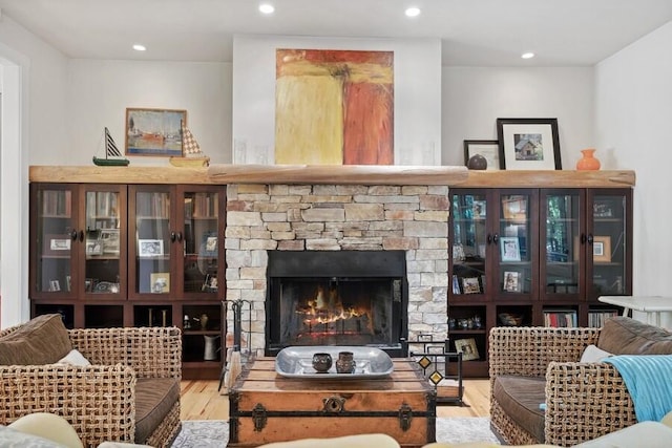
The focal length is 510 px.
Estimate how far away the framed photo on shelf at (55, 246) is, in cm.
407.4
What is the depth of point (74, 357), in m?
2.523
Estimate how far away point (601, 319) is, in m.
4.281
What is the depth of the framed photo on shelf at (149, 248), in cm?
416.0
